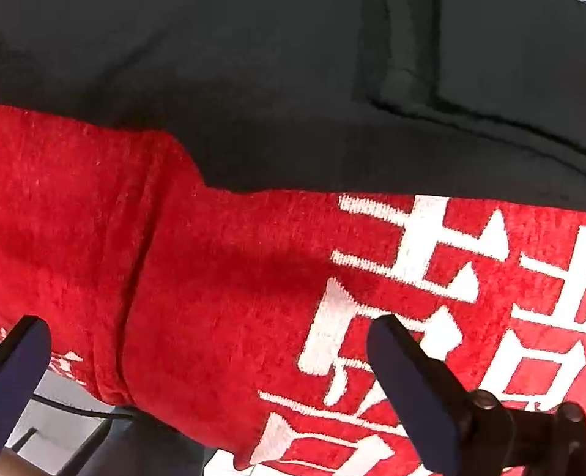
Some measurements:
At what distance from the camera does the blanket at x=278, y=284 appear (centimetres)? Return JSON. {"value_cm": 18.5}
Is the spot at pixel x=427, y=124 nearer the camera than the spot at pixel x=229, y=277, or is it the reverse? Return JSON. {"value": "spot at pixel x=427, y=124"}
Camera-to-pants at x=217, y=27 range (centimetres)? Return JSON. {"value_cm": 15.6}
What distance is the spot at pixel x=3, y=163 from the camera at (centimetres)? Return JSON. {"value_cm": 18.0}
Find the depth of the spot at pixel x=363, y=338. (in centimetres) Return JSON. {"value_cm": 18.3}
